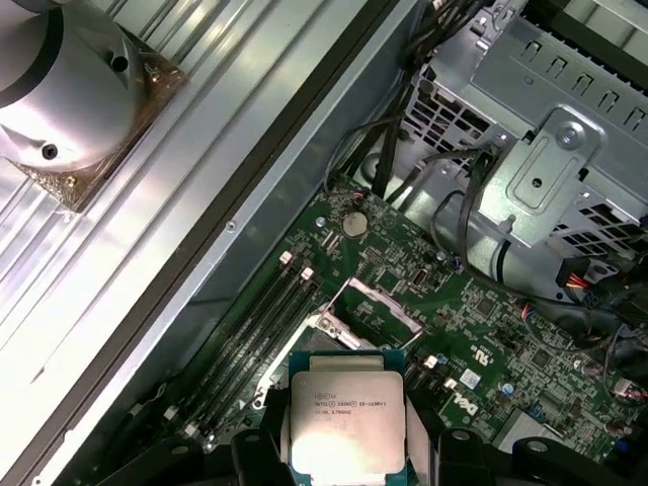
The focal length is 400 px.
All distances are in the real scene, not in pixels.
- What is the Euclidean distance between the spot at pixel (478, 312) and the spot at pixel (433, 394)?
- 7.3 centimeters
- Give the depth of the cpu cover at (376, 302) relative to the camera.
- 32.0 centimeters
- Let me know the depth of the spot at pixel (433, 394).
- 30.6 centimeters
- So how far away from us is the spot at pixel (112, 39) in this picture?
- 33.1 centimeters
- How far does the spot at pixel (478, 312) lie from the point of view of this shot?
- 31.8 centimeters
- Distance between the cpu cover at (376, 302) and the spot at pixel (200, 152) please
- 20.4 centimeters
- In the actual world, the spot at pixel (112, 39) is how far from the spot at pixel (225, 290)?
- 23.8 centimeters
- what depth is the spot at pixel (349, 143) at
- 32.4 centimeters
